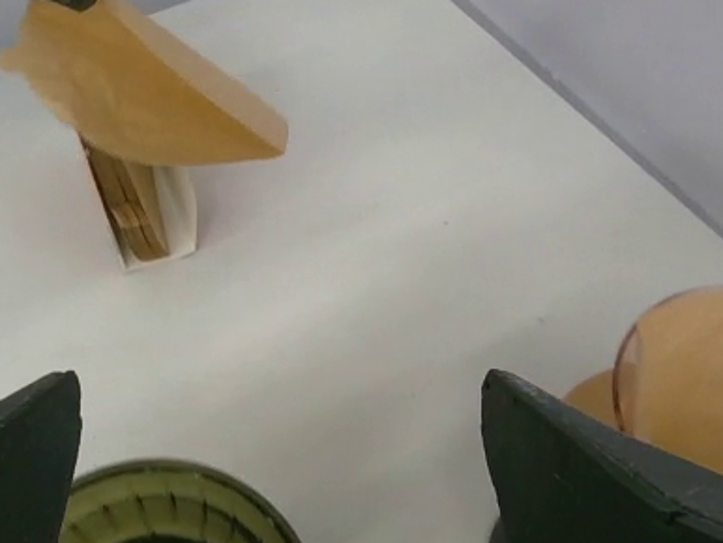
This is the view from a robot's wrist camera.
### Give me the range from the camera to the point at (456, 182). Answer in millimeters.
Maybe 604 mm.

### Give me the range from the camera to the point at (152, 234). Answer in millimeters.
Maybe 506 mm.

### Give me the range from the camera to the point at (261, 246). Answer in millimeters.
Maybe 544 mm.

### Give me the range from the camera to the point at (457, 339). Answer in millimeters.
Maybe 517 mm.

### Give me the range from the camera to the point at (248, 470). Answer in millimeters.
Maybe 443 mm.

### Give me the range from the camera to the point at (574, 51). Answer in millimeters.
Maybe 684 mm.

